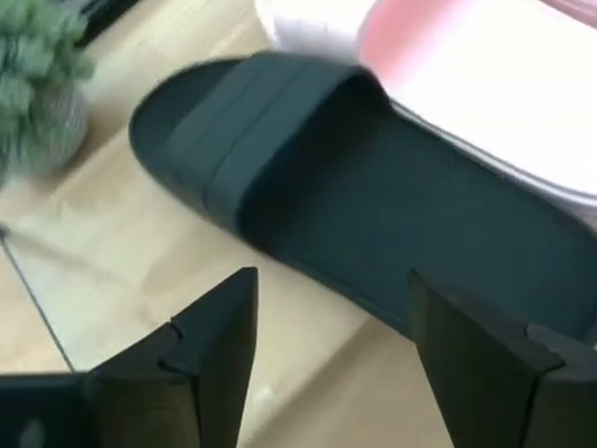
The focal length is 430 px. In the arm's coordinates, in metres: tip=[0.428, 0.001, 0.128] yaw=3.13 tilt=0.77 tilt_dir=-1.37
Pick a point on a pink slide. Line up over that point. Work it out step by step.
Pink slide: pixel (570, 108)
Where the gripper would land: (367, 345)
Gap right in the image ≈ 0.090 m
Gap up in the image ≈ 0.080 m
Image right, in the arm's axes = (cos(yaw), sin(yaw)) = (cos(3.13), sin(3.13)) = (-1.000, 0.012)
Image up, in the arm's axes = (-sin(yaw), cos(yaw)) = (-0.012, -1.000)
Move = gap right × image right + gap up × image up = 0.090 × (-1.000, 0.012) + 0.080 × (-0.012, -1.000) = (-0.091, -0.079) m
Goal = tip + move = (0.428, 0.001) + (-0.091, -0.079) = (0.337, -0.078) m
Distance to move = √((-0.091)² + (-0.079)²) = 0.121 m
Already lined up (within 0.02 m)? 0.121 ≥ 0.02, so no
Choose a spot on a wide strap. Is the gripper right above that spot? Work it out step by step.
Wide strap: pixel (249, 118)
Where the gripper would land: (367, 345)
Gap right in the image ≈ -0.037 m
Gap up in the image ≈ 0.080 m
Image right, in the arm's axes = (cos(yaw), sin(yaw)) = (cos(3.13), sin(3.13)) = (-1.000, 0.012)
Image up, in the arm's axes = (-sin(yaw), cos(yaw)) = (-0.012, -1.000)
Move = gap right × image right + gap up × image up = -0.037 × (-1.000, 0.012) + 0.080 × (-0.012, -1.000) = (0.036, -0.080) m
Goal = tip + move = (0.428, 0.001) + (0.036, -0.080) = (0.464, -0.079) m
Distance to move = √(0.036² + (-0.080)²) = 0.088 m
Lined up (within 0.02 m)? 0.088 ≥ 0.02, so no
